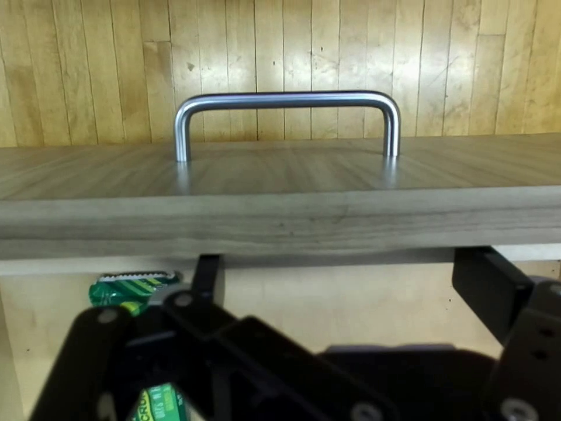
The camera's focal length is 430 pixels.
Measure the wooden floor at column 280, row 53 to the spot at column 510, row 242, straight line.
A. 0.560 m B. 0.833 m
B
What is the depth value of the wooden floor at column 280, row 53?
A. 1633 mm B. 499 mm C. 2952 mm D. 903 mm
D
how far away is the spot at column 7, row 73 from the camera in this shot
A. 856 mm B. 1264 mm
A
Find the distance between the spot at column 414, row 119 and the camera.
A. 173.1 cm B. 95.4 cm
B
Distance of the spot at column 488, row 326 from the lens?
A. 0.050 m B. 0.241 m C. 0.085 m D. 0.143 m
D
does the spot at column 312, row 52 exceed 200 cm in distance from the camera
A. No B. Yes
A
